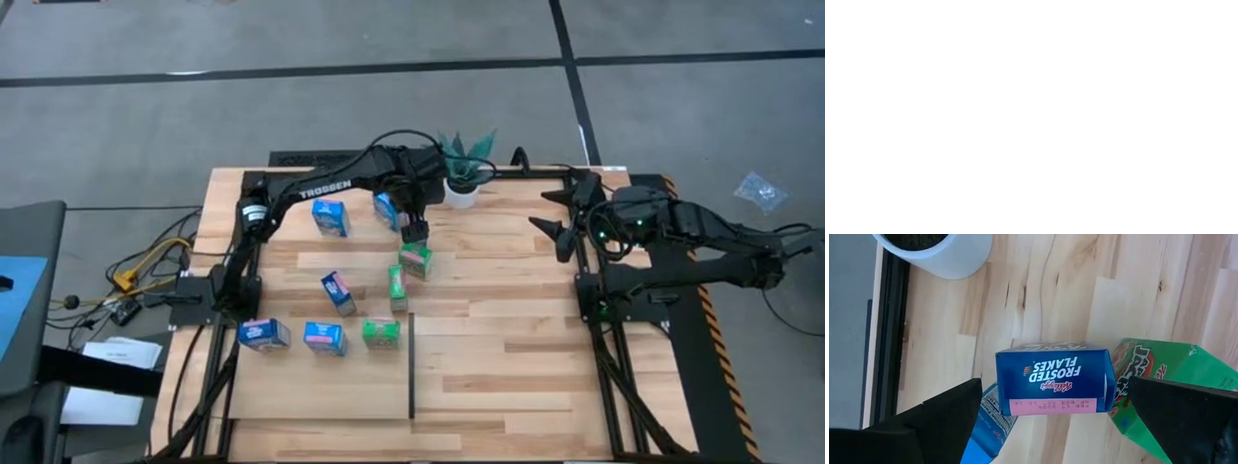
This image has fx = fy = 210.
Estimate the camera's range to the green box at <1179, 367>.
roughly 0.127 m
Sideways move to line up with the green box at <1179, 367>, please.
right 0.079 m
